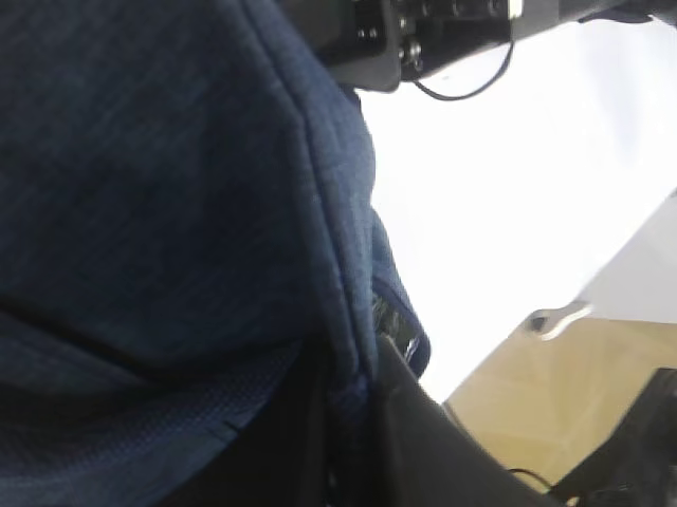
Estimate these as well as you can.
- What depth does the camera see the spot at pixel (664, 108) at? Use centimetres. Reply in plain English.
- I'd estimate 61.0 centimeters.
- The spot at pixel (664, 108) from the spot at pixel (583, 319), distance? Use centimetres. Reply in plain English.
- Approximately 145.9 centimeters.
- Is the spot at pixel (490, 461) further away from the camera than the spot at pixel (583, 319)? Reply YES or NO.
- NO
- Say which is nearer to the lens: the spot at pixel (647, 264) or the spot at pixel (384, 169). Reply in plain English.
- The spot at pixel (384, 169) is closer to the camera.
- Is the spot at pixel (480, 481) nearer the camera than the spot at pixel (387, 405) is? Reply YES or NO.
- YES
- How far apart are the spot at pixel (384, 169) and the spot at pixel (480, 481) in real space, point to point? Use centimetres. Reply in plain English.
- I'd say 31.9 centimeters.
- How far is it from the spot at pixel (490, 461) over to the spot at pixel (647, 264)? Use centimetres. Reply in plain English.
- I get 179.6 centimeters.
